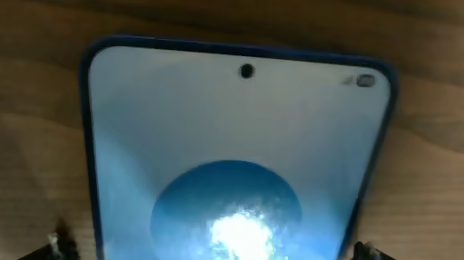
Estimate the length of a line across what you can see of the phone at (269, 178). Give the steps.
Real size ~ 7.8 cm
Opposite edges: (89, 178), (370, 178)
Apparent size = 370 - 89 = 281 px
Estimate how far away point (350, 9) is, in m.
0.07
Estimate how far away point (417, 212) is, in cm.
9.7
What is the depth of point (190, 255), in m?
0.09
